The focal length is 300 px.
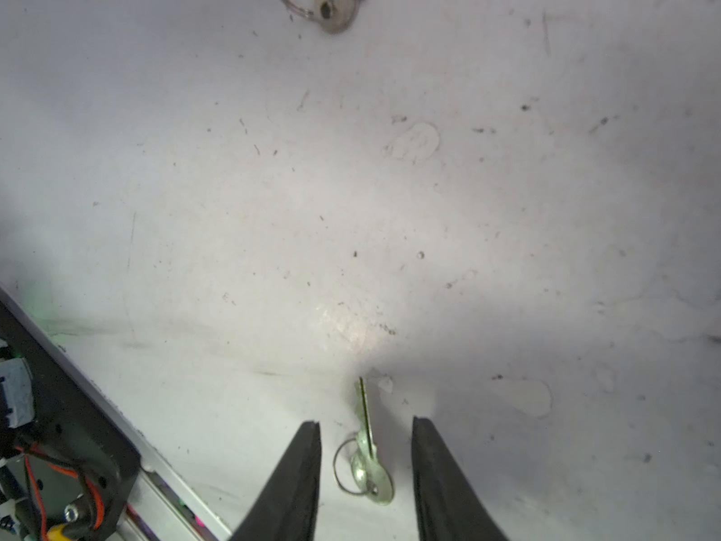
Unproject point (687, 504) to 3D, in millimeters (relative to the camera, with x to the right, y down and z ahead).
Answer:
(91, 61, 85)

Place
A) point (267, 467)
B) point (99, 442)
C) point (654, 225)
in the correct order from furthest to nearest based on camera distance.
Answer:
point (99, 442) > point (267, 467) > point (654, 225)

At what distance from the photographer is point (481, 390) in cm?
10.1

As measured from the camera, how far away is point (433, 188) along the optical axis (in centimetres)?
10.1

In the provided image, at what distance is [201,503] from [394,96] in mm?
188

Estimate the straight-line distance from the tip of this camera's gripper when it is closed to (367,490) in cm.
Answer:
3.7

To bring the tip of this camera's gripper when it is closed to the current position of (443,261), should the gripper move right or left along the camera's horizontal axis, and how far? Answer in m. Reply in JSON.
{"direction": "right", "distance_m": 0.028}

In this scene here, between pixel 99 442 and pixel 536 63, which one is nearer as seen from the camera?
pixel 536 63

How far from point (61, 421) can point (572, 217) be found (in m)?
0.25

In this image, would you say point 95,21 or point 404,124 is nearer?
point 404,124

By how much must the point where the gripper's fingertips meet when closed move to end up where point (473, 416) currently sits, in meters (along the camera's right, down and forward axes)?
(0.038, -0.002, 0.007)

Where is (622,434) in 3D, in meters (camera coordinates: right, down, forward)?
(0.076, 0.045, 0.089)

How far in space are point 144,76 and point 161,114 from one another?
2.0cm

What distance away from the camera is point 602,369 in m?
0.09

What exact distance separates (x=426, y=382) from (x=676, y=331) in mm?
71

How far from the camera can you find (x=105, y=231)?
156 millimetres

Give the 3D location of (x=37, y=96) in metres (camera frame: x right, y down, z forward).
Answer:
(-0.180, -0.091, 0.168)

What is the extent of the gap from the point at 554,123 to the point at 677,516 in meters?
0.11

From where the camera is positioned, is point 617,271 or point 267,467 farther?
point 267,467

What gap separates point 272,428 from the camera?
0.13 m

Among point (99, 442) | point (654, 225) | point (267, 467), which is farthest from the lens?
point (99, 442)

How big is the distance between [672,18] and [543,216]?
2.20 inches

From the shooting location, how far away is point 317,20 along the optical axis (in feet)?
0.36

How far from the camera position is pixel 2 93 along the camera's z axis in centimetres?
17.8

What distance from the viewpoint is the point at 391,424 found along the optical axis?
0.368 feet

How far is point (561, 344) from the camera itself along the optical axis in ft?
0.30

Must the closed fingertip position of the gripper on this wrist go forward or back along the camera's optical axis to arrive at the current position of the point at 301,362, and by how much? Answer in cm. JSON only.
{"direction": "forward", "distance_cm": 2.7}
